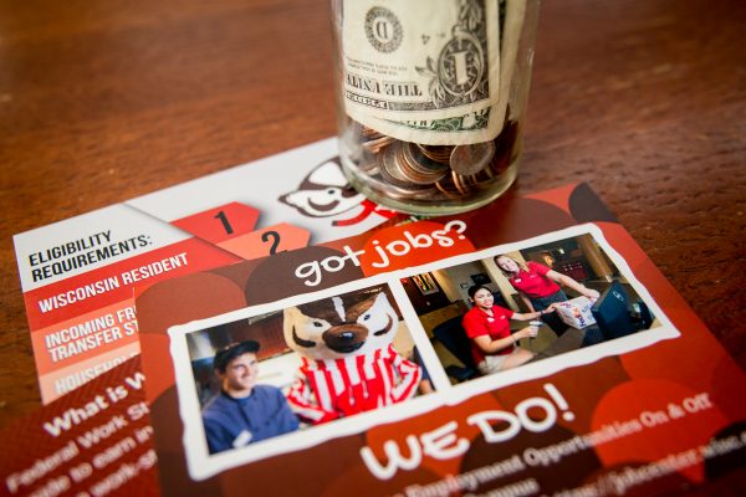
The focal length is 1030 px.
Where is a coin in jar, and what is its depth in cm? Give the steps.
Location: (471, 158)
Endpoints: (450, 165), (494, 148)
Apparent size = sqrt((494 - 450)**2 + (165 - 148)**2) = 47 px
Actual size ~ 1.9 cm
Distance from the camera = focal length * actual size / apparent size = 1030 * 1.9 / 47 = 41.6 cm
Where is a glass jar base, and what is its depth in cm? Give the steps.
Location: (428, 200)
Endpoints: (349, 183), (501, 194)
Apparent size = sqrt((501 - 349)**2 + (194 - 183)**2) = 152 px
Actual size ~ 6.5 cm
Distance from the camera = focal length * actual size / apparent size = 1030 * 6.5 / 152 = 44.0 cm
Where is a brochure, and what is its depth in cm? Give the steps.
Location: (170, 247)
Endpoints: (29, 318), (338, 173)
Apparent size = sqrt((338 - 29)**2 + (318 - 173)**2) = 341 px
Actual size ~ 14.4 cm
Distance from the camera = focal length * actual size / apparent size = 1030 * 14.4 / 341 = 43.5 cm
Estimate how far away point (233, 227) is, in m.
0.436
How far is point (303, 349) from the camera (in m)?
0.382
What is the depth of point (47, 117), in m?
0.497
